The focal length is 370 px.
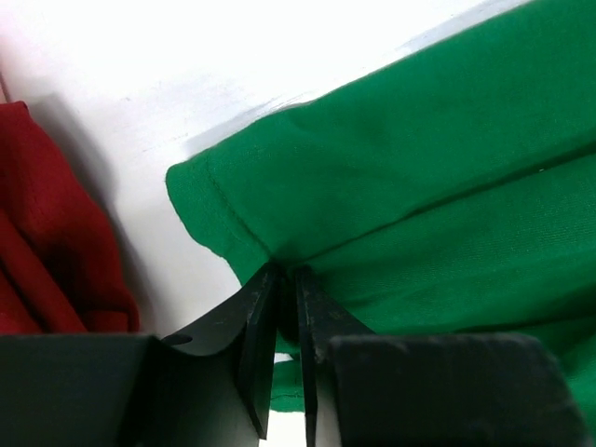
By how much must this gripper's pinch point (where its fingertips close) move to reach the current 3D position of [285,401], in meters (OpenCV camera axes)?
(0.000, 0.055, 0.000)

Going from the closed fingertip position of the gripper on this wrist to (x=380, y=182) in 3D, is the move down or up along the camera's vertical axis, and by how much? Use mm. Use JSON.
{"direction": "up", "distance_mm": 31}

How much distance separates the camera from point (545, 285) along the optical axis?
4.76 inches

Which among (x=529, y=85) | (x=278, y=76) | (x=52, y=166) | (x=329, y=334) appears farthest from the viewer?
(x=52, y=166)

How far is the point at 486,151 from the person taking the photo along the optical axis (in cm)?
10.8

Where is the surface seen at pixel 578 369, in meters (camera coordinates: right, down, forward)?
(0.097, 0.049, 0.125)

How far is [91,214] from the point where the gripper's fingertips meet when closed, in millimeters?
86

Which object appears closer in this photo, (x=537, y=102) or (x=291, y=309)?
(x=537, y=102)

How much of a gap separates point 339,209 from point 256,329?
5.2 cm

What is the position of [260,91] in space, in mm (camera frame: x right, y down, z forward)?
(-14, -47, 124)

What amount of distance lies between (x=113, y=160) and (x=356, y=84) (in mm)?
108

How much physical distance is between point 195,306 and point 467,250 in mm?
129

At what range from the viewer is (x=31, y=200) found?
0.460 ft

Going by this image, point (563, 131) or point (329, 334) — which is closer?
point (329, 334)

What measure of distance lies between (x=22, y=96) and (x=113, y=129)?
1.76 inches

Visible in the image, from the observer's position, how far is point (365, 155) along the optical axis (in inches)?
4.53

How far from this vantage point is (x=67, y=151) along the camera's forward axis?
161 millimetres

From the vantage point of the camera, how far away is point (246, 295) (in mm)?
105

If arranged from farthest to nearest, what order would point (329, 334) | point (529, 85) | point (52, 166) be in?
1. point (52, 166)
2. point (529, 85)
3. point (329, 334)

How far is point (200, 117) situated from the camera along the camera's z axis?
5.31 inches

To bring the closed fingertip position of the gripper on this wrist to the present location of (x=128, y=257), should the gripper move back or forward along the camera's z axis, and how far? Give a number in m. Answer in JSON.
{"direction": "forward", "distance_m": 0.030}

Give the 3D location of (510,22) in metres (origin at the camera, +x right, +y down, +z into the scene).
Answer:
(0.055, -0.053, 0.094)

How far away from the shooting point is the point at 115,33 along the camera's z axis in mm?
130

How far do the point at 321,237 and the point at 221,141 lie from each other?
0.052 meters

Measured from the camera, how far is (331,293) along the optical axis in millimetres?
139

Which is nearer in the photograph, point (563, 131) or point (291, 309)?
point (563, 131)

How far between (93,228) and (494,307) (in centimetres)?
16.3
